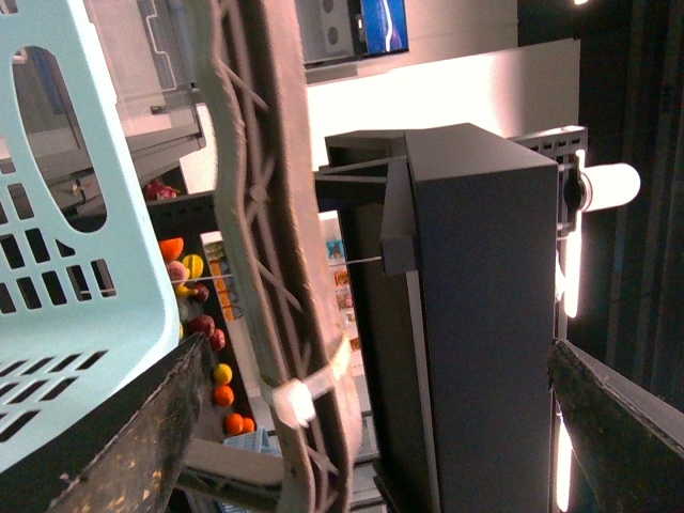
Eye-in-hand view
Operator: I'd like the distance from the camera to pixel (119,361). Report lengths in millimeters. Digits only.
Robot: 229
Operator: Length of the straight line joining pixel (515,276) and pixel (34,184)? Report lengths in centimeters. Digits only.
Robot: 33.1
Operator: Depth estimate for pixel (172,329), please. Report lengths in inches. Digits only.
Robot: 10.3
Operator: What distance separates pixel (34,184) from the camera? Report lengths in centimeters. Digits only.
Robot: 24.5
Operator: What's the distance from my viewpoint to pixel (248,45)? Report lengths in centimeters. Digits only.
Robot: 7.8
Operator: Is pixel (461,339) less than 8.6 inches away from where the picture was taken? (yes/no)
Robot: No.
